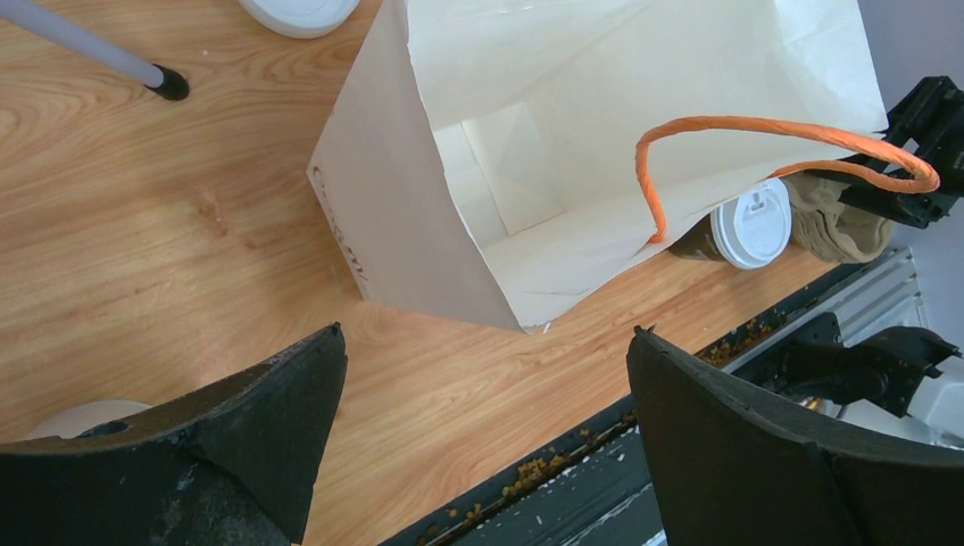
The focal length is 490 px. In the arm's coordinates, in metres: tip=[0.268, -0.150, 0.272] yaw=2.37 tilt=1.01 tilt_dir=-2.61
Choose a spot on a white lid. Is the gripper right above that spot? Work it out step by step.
White lid: pixel (751, 222)
Spot straight below the gripper: (357, 317)
Gap right in the picture ≈ 0.322 m
Gap up in the picture ≈ 0.086 m
Picture right, in the arm's axes = (cos(yaw), sin(yaw)) = (cos(2.37), sin(2.37)) = (-0.717, 0.697)
Picture up, in the arm's axes = (-sin(yaw), cos(yaw)) = (-0.697, -0.717)
Move = gap right * picture right + gap up * picture up = 0.322 * (-0.717, 0.697) + 0.086 * (-0.697, -0.717) = (-0.291, 0.163) m
New position = tip + move = (0.268, -0.150) + (-0.291, 0.163) = (-0.023, 0.013) m
Length of the move = sqrt((-0.291)^2 + 0.163^2) = 0.334 m
Lined up (within 0.02 m)? 0.334 >= 0.02, so no
